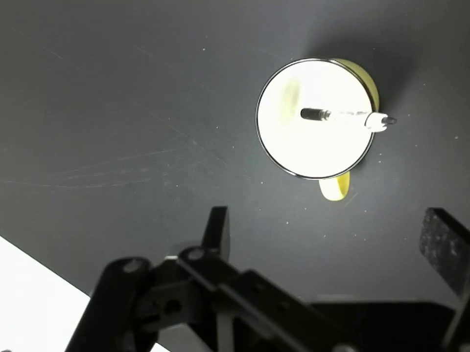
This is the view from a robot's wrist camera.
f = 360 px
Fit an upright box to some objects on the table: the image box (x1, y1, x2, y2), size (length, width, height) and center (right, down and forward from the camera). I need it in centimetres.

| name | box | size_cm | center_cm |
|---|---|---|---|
| yellow enamel mug | [256, 58, 379, 201] | [11.0, 9.5, 9.4] | [8.0, -5.5, 32.2] |

